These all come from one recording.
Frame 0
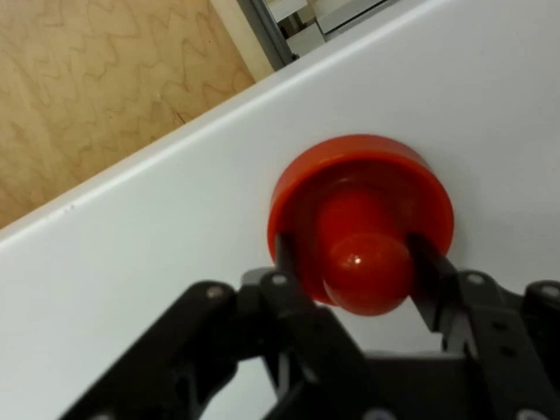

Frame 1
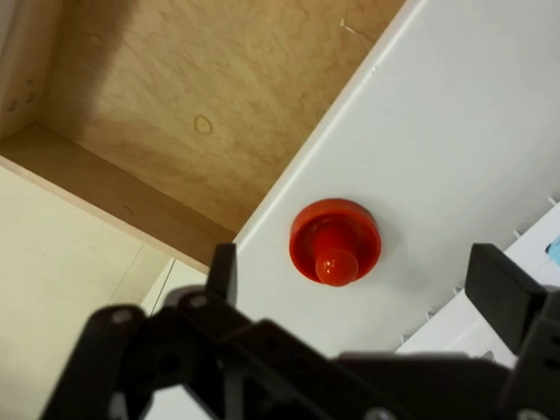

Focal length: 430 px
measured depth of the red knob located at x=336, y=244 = 33 cm.
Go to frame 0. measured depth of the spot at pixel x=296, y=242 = 18 cm.
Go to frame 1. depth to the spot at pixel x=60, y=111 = 50 cm.
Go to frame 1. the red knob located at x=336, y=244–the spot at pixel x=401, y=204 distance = 7 cm.
